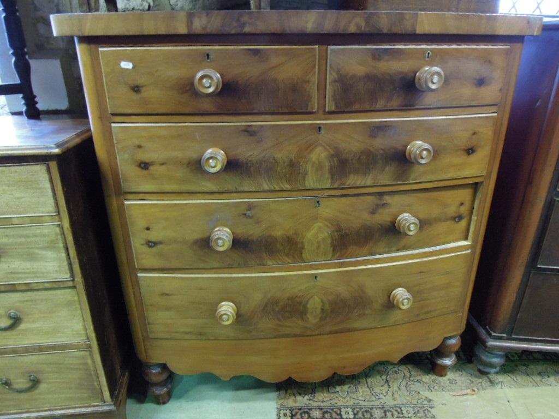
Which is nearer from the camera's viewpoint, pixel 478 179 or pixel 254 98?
pixel 254 98

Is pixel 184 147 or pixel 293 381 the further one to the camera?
pixel 293 381

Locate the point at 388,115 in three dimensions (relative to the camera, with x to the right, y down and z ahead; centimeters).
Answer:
(23, -20, 76)

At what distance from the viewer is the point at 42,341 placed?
832 mm

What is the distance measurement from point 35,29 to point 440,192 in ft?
4.03

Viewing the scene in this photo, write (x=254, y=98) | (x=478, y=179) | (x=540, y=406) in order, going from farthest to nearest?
(x=540, y=406)
(x=478, y=179)
(x=254, y=98)

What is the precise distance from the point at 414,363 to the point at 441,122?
81 cm

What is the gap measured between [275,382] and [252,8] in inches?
38.0

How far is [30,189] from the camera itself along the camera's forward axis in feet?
2.31

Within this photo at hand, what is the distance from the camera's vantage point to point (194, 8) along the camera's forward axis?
3.10 feet

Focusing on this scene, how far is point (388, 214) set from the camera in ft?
2.79

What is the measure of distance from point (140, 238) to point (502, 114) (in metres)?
0.87

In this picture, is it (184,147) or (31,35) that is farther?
(31,35)

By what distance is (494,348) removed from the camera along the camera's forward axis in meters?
1.08

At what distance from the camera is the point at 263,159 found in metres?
0.75

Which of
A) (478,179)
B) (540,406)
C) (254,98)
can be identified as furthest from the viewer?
(540,406)

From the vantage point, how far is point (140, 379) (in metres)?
1.11

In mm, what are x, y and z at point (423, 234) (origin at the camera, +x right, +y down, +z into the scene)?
(359, 63, 890)

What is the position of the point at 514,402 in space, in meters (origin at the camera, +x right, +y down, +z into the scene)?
(0.69, 0.57, 1.05)

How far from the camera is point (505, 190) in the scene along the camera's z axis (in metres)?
1.03

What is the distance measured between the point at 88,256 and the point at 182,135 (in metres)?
0.36

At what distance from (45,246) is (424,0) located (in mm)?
965

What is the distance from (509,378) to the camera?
113 cm
